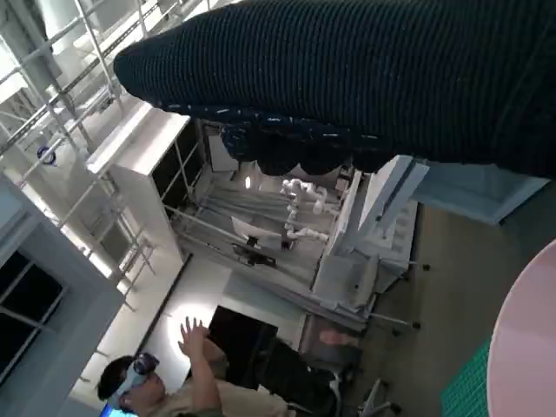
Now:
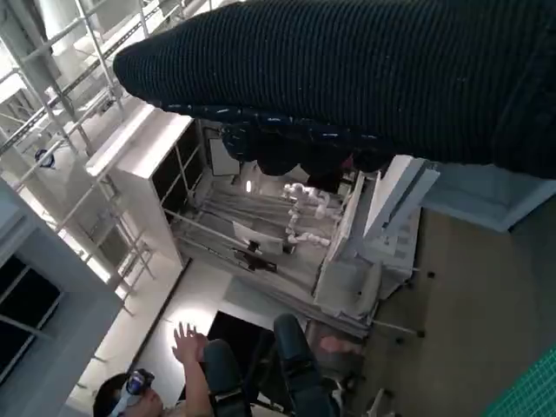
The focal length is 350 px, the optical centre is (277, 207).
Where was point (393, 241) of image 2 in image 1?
[389, 236]
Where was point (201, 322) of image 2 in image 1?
[202, 317]
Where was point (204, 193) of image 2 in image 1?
[204, 189]
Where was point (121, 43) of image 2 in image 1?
[120, 41]
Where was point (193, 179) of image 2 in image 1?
[192, 175]
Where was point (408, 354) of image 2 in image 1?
[404, 346]
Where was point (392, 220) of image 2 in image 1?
[385, 214]
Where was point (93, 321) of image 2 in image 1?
[95, 316]
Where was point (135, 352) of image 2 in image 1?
[136, 346]
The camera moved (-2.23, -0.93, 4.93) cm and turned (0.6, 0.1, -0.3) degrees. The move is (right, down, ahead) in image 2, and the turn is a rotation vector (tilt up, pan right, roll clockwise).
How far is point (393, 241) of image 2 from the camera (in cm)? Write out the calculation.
Match in image 1: (389, 236)
Lens distortion: small
Without the rotation = (389, 236) rotated by (-0.6, -0.1, 0.3) degrees = (388, 240)
Disparity in x = 388 − 393 = -5 px, too small to triangulate
Depth ≈ 329.1 cm
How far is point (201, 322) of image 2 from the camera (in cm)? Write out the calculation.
Match in image 1: (202, 317)
Lens distortion: small
Without the rotation = (202, 317) rotated by (-0.6, -0.1, 0.3) degrees = (201, 321)
Disparity in y = 321 − 322 = -1 px, too small to triangulate
Depth ≈ 423.1 cm
